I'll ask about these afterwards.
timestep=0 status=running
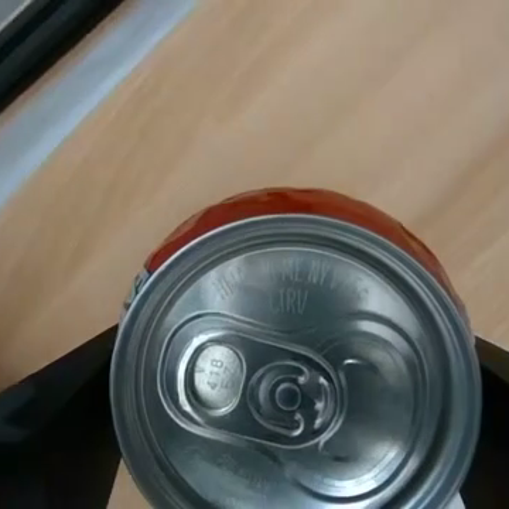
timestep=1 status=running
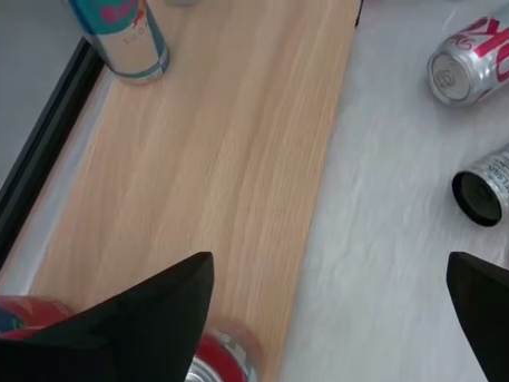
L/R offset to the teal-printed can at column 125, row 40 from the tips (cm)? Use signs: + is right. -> -13.6
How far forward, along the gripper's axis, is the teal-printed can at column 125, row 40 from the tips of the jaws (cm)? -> 19.3
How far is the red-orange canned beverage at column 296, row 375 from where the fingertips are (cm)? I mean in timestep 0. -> 3.5
